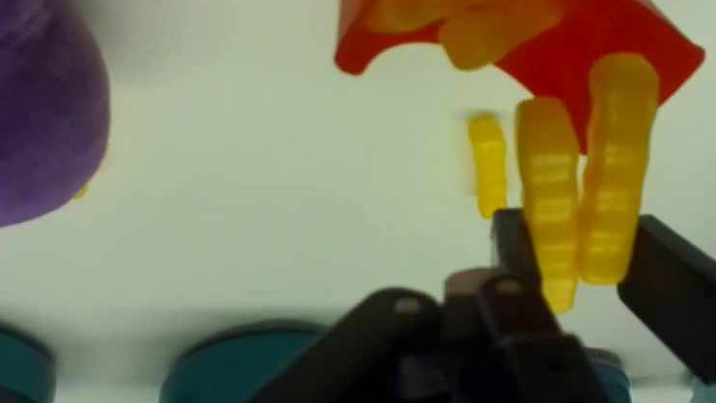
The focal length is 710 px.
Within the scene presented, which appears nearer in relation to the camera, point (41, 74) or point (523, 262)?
point (523, 262)

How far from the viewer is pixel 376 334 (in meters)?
0.113

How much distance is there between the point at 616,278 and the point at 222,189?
0.537 feet

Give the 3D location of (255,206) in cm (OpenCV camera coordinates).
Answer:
(-4.0, 0.2, 28.5)

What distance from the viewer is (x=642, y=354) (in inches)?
18.73

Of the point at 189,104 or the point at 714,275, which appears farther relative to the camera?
the point at 189,104

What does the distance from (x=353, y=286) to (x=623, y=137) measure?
22.5 cm

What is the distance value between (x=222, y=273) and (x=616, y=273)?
0.675ft

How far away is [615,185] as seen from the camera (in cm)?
14.1

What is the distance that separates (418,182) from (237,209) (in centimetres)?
7.2

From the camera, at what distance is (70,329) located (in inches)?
13.60

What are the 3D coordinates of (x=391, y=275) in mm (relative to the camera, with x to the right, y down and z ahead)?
(17, 36, 345)

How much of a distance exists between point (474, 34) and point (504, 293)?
0.053m

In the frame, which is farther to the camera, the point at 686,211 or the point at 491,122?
the point at 686,211

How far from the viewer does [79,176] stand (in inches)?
7.26

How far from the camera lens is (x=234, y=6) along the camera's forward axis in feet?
0.679

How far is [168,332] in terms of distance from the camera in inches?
14.16

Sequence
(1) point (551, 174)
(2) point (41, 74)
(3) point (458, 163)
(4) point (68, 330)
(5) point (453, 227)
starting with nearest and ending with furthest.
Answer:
(1) point (551, 174) → (2) point (41, 74) → (3) point (458, 163) → (5) point (453, 227) → (4) point (68, 330)

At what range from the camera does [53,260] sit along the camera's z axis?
0.300m

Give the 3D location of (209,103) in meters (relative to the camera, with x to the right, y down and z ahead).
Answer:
(-0.048, -0.032, 0.238)

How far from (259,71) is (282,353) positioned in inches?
6.92

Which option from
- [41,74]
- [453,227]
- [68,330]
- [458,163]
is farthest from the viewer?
[68,330]

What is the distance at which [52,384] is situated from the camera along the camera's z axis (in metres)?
0.352
